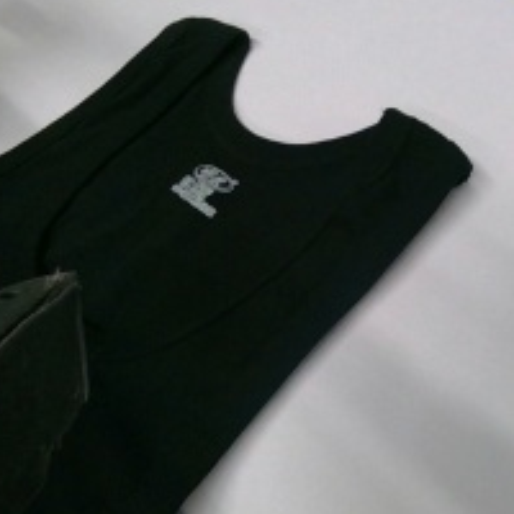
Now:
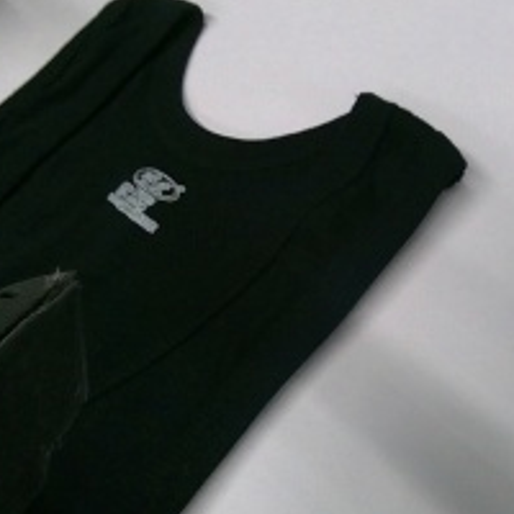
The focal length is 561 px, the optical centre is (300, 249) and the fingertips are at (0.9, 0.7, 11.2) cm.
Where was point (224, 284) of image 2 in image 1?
[272, 259]
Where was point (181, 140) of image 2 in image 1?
[234, 142]
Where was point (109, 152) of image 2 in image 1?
[172, 151]
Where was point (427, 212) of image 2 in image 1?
[439, 205]
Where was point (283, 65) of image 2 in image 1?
[320, 83]
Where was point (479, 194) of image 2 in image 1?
[481, 191]
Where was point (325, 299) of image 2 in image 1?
[355, 273]
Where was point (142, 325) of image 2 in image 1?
[204, 290]
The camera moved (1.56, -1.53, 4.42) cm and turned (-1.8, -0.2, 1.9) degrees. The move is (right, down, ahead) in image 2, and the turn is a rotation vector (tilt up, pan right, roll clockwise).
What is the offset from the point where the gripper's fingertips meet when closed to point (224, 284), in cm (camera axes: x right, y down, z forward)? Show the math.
Match in image 1: (272, 259)
Lens distortion: small
With the camera's turn undone = (272, 259) rotated by (1.8, 0.2, -1.9) degrees = (274, 242)
Disparity in x = 274 - 224 = 50 px
Pixels from centre = 274 - 300 = -26 px
Depth = (focal length * move right - pixels from centre * move ahead) / disparity = (561 * 1.56 - (-26) * 4.42) / 50 = (875.16 - (-114.92)) / 50 = 990.08 / 50 = 19.8 cm
Right of the camera = (x - centre x) * depth / focal length = (224 - 300) * 19.8 / 561 = -2.7 cm
Down from the camera = (y - centre y) * depth / focal length = (284 - 249) * 19.8 / 561 = 1.2 cm
Offset = (right, down, depth) - fingertips = (-2.7, 1.2, 19.8) - (0.9, 0.7, 11.2) = (-3.6, 0.5, 8.6) cm
Would closing now pinch that exact spot? no
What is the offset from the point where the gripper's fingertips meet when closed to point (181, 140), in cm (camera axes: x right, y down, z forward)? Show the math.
Match in image 1: (234, 142)
Lens distortion: small
With the camera's turn undone = (234, 142) rotated by (1.8, 0.2, -1.9) degrees = (232, 126)
Disparity in x = 232 - 181 = 51 px
Pixels from centre = 232 - 300 = -68 px
Depth = (focal length * move right - pixels from centre * move ahead) / disparity = (561 * 1.56 - (-68) * 4.42) / 51 = (875.16 - (-300.56)) / 51 = 1175.72 / 51 = 23.1 cm
Right of the camera = (x - centre x) * depth / focal length = (181 - 300) * 23.1 / 561 = -4.9 cm
Down from the camera = (y - centre y) * depth / focal length = (140 - 249) * 23.1 / 561 = -4.5 cm
Offset = (right, down, depth) - fingertips = (-4.9, -4.5, 23.1) - (0.9, 0.7, 11.2) = (-5.8, -5.2, 11.9) cm
Would closing now pinch that exact spot? no
